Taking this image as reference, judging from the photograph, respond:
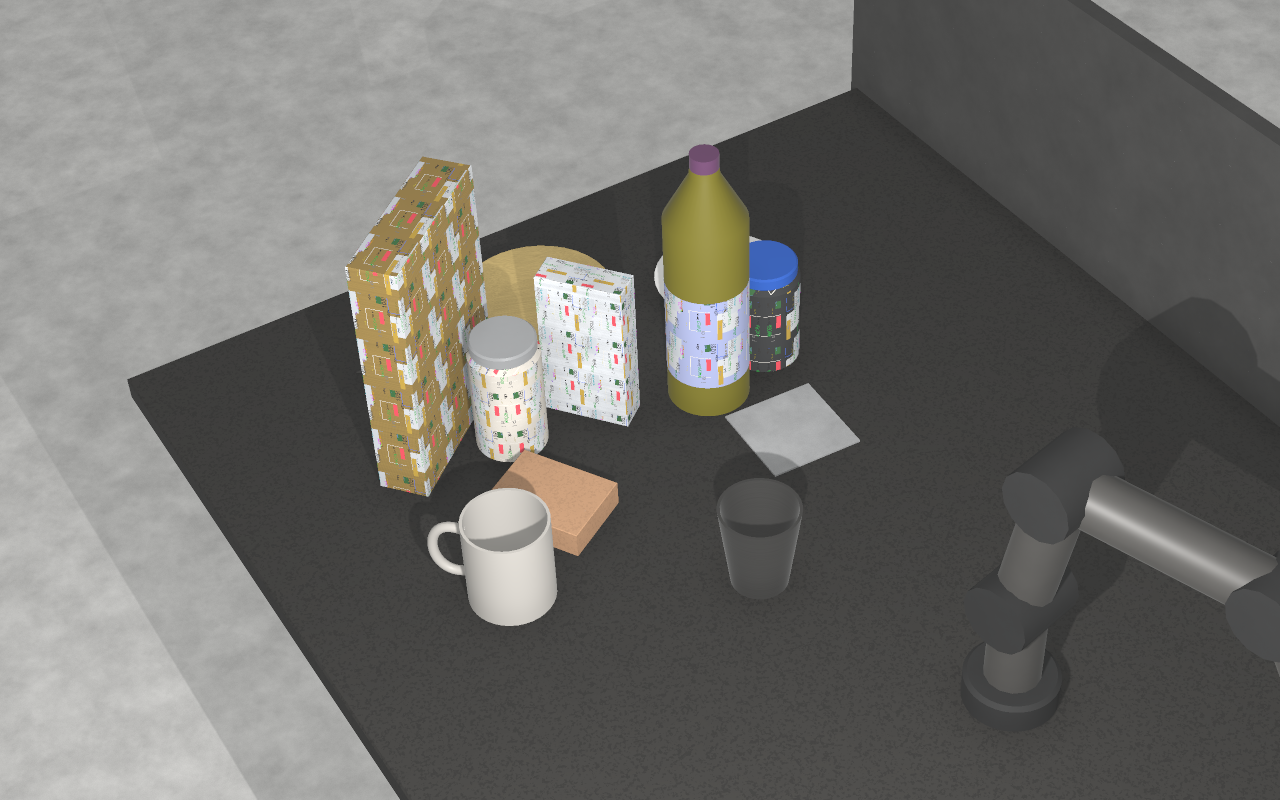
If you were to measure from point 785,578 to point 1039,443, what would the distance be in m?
0.338

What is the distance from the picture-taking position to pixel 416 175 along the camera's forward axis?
2152 mm

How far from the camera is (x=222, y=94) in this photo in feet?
13.101

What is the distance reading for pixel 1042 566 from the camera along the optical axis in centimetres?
184.2

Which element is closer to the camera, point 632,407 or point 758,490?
point 758,490

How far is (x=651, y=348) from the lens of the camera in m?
2.390

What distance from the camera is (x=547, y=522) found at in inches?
81.08

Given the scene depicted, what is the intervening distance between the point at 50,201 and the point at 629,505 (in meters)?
1.911

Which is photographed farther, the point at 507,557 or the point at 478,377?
the point at 478,377

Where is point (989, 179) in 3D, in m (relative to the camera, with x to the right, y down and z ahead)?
(0.411, -0.259, 2.559)

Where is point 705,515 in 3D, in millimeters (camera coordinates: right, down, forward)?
(66, 117, 2199)

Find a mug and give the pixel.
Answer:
(508, 574)

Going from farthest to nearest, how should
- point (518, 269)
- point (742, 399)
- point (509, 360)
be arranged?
point (518, 269), point (742, 399), point (509, 360)

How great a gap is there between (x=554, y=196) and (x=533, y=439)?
1532 millimetres

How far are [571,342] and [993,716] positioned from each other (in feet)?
1.936

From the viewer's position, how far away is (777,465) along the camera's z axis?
7.367 feet

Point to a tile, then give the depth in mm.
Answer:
(792,429), 2284 mm

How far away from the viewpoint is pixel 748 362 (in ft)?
7.541

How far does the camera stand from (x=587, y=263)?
2.474m
